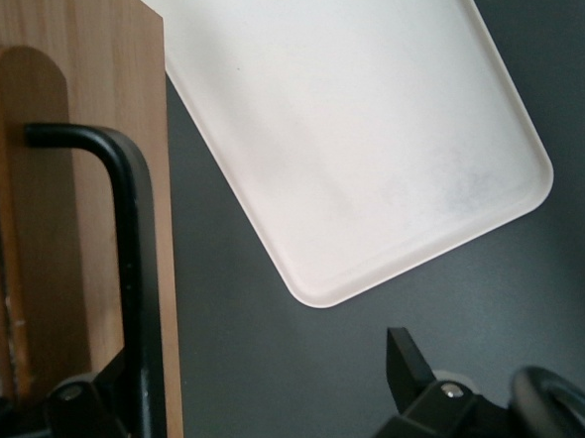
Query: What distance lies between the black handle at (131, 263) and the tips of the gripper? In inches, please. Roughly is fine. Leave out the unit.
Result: 3
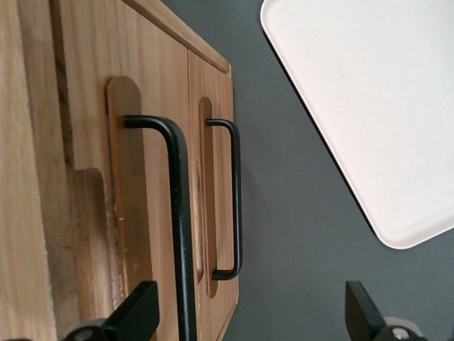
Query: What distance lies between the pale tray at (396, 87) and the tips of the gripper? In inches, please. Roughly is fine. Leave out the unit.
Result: 14
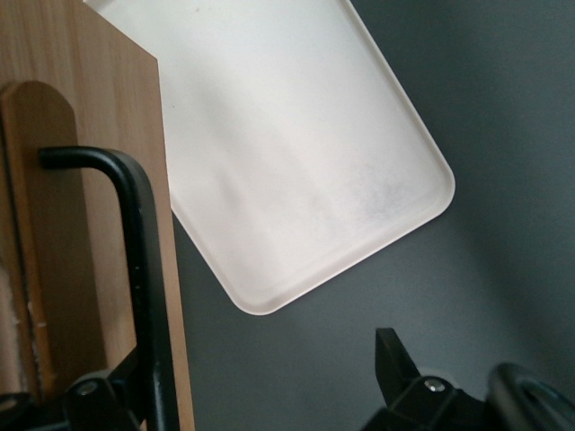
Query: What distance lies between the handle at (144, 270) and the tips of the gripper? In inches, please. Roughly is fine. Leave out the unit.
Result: 3
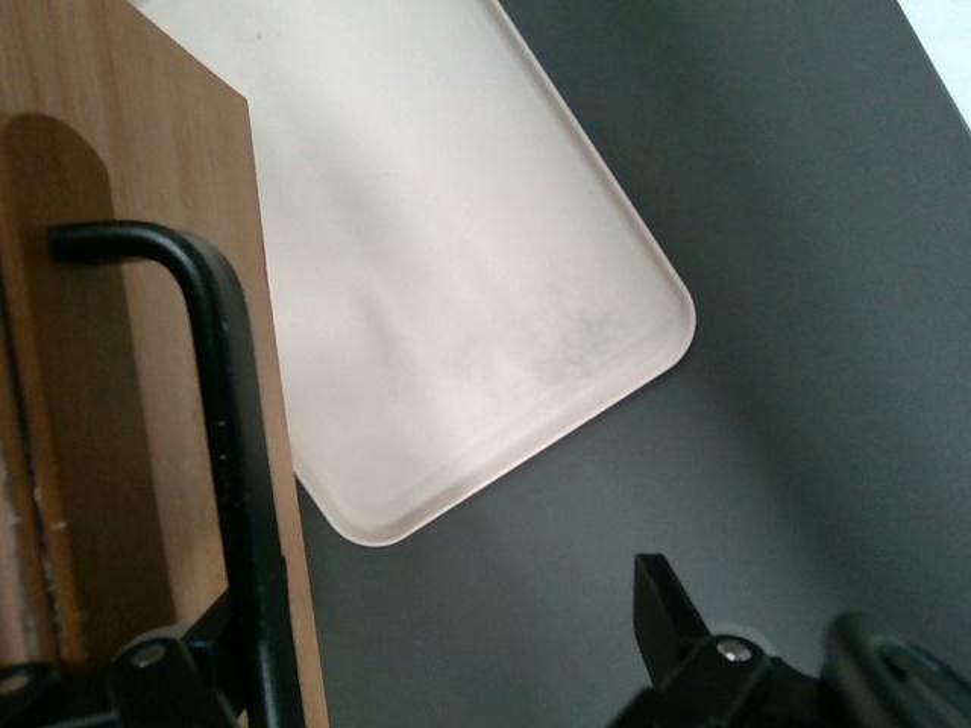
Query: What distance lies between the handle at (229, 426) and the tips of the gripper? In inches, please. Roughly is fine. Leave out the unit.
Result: 3
